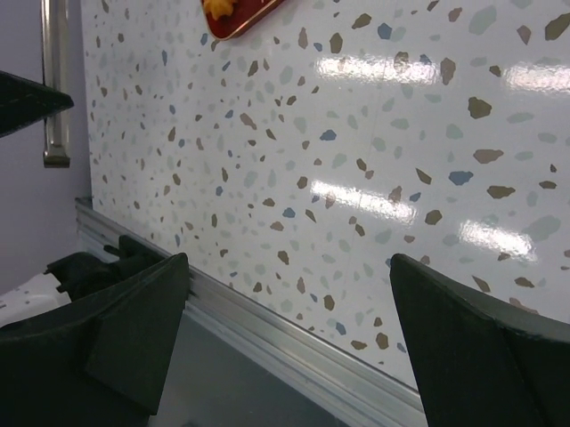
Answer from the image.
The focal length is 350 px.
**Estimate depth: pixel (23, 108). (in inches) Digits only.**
13.5

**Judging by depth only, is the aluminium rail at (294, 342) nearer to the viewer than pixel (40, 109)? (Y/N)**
N.

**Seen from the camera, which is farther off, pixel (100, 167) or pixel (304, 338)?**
pixel (100, 167)

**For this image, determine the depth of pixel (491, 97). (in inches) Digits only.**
10.7

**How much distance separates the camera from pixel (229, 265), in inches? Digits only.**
19.6

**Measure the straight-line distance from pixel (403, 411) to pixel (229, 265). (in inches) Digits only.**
11.0

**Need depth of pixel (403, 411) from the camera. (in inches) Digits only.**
14.5

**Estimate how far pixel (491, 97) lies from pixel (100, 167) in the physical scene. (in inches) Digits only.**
26.4

